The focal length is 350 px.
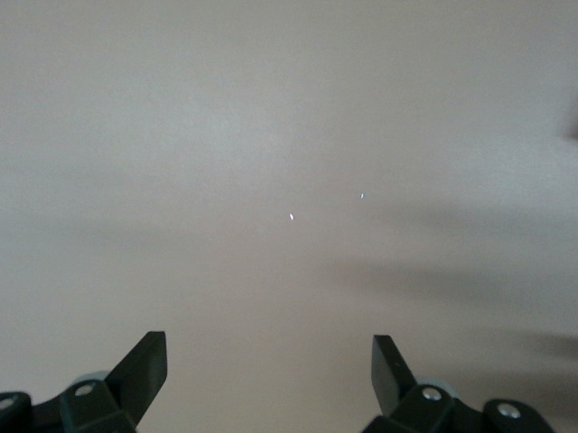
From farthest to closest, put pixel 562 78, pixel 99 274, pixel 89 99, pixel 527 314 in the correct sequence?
1. pixel 99 274
2. pixel 89 99
3. pixel 527 314
4. pixel 562 78

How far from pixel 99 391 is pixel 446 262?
0.457 meters

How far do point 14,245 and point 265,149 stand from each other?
432mm

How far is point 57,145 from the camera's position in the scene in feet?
1.698

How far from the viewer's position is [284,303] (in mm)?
510

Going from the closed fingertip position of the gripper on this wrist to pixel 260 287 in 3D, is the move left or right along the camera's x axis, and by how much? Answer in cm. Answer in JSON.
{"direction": "left", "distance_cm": 3.5}

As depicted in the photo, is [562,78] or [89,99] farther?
[89,99]

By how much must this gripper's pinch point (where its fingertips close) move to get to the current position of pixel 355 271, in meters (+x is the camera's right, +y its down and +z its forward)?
(0.099, 0.010, 0.327)

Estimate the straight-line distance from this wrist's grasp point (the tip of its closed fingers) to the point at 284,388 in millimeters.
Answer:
413

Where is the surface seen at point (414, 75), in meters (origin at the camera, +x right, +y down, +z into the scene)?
(0.158, -0.187, 0.447)

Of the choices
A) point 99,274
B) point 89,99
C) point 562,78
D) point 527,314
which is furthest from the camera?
point 99,274

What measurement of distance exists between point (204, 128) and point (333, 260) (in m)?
0.258

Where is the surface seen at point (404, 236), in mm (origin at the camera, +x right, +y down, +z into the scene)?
(153, 22, 476)

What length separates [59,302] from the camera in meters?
0.555

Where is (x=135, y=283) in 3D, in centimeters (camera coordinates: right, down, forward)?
(-23.9, 9.7, 53.4)

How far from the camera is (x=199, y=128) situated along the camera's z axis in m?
0.489

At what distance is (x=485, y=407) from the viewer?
0.100m

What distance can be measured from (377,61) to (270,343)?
16.55 inches

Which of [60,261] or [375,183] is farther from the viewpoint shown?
[60,261]

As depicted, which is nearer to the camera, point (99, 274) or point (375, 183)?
point (375, 183)

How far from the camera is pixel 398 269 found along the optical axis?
48.3 centimetres

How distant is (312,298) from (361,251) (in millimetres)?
98

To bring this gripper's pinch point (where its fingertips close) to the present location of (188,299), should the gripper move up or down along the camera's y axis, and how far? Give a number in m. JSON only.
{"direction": "down", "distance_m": 0.057}

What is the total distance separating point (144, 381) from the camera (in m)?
0.128

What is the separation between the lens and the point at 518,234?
1.504 ft

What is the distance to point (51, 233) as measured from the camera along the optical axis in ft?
1.769

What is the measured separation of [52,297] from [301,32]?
0.550 metres
